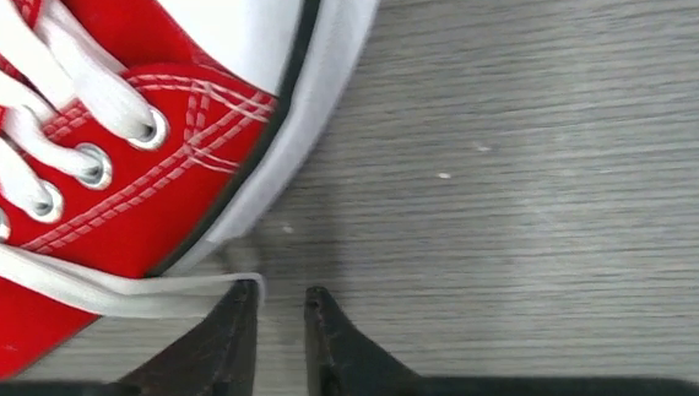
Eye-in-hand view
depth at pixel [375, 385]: 7.8 cm
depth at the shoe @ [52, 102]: 10.6 cm
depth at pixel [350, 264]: 14.8 cm
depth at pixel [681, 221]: 14.2 cm
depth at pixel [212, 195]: 11.5 cm
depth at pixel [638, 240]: 14.3 cm
